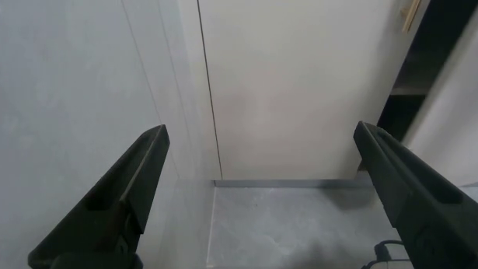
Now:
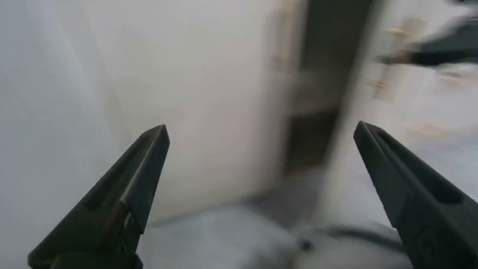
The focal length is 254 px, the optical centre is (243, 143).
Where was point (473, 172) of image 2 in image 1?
out of view
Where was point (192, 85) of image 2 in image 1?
[290, 36]
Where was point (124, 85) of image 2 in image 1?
[222, 24]
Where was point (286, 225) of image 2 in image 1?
[353, 223]
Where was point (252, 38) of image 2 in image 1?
out of view
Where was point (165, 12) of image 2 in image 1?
out of view
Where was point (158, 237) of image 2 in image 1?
[218, 197]
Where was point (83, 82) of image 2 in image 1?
[186, 12]
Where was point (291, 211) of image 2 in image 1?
[362, 210]
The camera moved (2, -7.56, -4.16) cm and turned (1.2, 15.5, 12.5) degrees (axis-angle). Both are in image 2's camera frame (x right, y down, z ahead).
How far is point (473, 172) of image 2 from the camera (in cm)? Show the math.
Match in image 1: out of view, so can't triangulate
Depth by eye ≈ 108.5 cm
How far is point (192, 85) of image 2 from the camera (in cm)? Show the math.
Match in image 1: (290, 36)
Lens distortion: small
Without the rotation = (290, 36) rotated by (-1.2, -15.5, -12.5) degrees = (198, 42)
Parallax in y = 42 − 85 = -43 px
Pixels from centre = 42 − 143 = -101 px
Depth = (focal length × move down − pixels from centre × move ahead) ÷ parallax = (254 × (-7.56) − (-101) × (-4.16)) ÷ (-43) = (-1920.24 − 420.16) ÷ (-43) = -2340.4 ÷ (-43) = 54.4 cm
